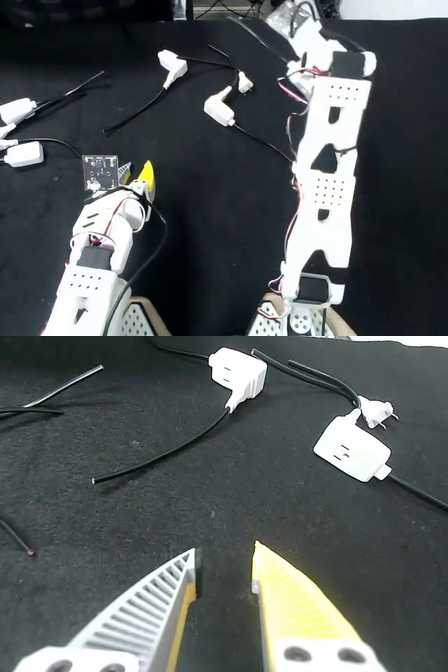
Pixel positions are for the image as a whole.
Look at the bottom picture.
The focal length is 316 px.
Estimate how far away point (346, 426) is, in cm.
24.0
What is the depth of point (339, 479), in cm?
24.6
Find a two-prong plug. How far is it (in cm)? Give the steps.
Pixel: (374, 410)
Edge pixels: (364, 416), (391, 402)
Apparent size = √((391 - 364)² + (416 - 402)²) = 30 px
Actual size ≈ 2.8 cm
Depth = focal length · actual size / apparent size = 316 · 2.8 / 30 = 29.5 cm
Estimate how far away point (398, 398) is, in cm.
32.3
